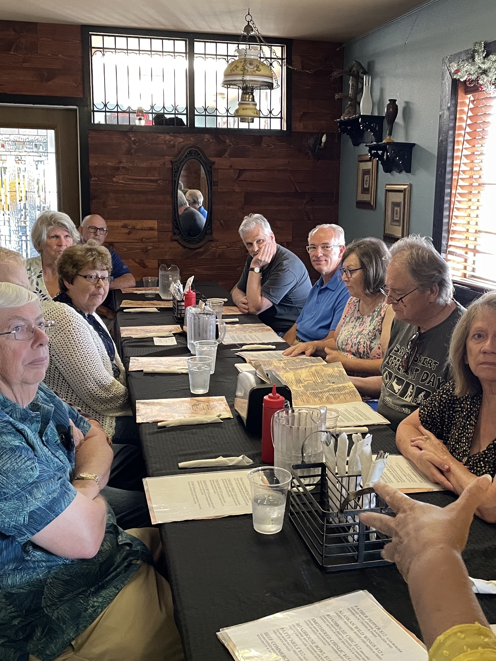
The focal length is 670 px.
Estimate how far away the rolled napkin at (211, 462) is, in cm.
168.9
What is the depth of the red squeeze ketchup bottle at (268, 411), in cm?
178.8
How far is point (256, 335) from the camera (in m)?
3.47
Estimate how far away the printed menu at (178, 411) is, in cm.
217.4
